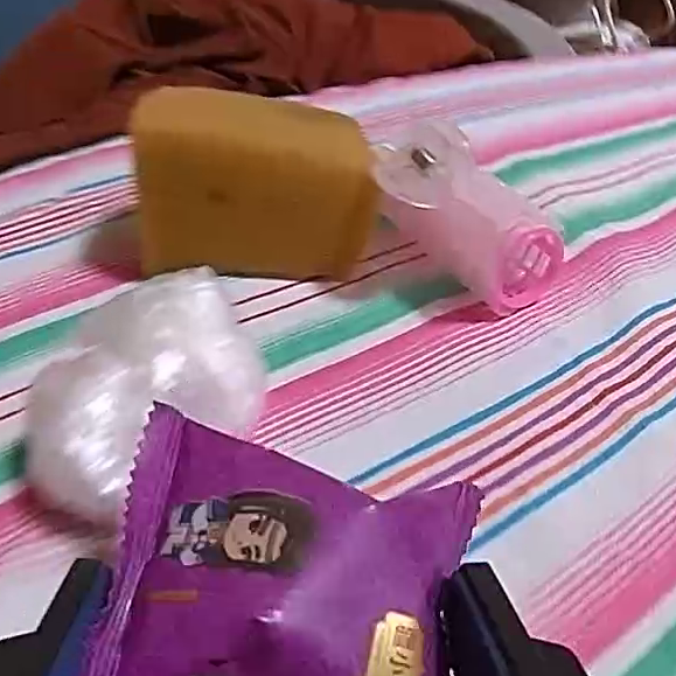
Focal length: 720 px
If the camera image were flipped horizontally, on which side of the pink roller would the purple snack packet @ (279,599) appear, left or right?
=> right
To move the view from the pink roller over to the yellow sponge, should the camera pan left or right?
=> left
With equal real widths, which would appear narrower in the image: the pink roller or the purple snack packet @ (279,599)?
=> the pink roller
